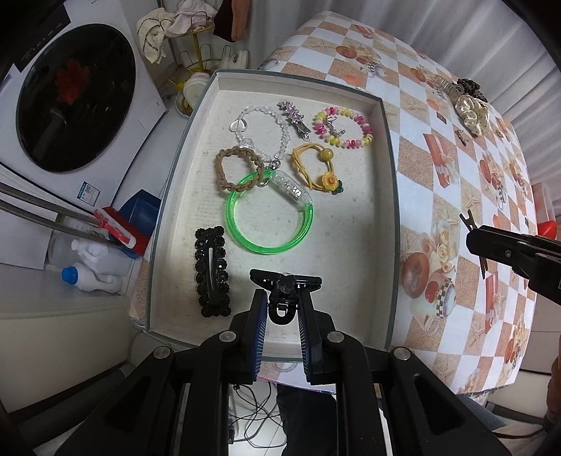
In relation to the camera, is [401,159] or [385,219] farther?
[401,159]

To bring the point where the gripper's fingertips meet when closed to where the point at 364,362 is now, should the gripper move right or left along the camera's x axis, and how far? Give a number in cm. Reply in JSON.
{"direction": "right", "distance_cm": 2.7}

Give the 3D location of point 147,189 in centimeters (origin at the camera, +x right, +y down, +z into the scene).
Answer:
(-57.0, -20.9, 76.8)

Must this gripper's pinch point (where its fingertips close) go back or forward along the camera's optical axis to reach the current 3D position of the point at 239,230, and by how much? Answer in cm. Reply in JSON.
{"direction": "forward", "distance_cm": 6.6}

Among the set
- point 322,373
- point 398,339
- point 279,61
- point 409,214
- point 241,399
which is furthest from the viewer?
point 241,399

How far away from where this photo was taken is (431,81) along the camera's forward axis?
30.2 centimetres

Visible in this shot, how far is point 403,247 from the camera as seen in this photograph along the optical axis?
218 mm

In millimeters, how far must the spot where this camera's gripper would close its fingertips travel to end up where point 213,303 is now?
80

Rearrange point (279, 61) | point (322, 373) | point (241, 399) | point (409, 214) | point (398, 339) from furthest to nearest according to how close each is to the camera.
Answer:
point (241, 399) > point (279, 61) > point (409, 214) > point (398, 339) > point (322, 373)

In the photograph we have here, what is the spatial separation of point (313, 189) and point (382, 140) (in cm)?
10.5

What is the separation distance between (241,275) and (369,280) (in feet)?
0.412

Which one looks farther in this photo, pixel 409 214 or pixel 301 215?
pixel 409 214

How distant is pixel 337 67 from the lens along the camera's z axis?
0.263 m

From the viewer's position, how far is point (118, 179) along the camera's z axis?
69.7 centimetres

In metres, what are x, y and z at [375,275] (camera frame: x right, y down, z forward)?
(0.094, 0.036, 0.204)

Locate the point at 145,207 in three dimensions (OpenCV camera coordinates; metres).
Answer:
(-0.558, -0.130, 0.746)

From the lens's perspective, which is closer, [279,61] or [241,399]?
[279,61]

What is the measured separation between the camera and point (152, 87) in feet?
2.054

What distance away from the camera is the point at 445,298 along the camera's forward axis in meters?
0.211

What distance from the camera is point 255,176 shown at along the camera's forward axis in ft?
0.600

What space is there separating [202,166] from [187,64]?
4.002 ft

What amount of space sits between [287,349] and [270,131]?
0.223 metres

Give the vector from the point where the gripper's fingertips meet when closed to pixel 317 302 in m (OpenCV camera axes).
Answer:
(0.033, 0.024, 0.063)

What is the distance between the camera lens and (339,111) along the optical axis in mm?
230

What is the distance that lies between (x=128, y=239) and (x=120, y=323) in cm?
32.3

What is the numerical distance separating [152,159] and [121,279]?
53.4 cm

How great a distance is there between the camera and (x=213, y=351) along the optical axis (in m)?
0.066
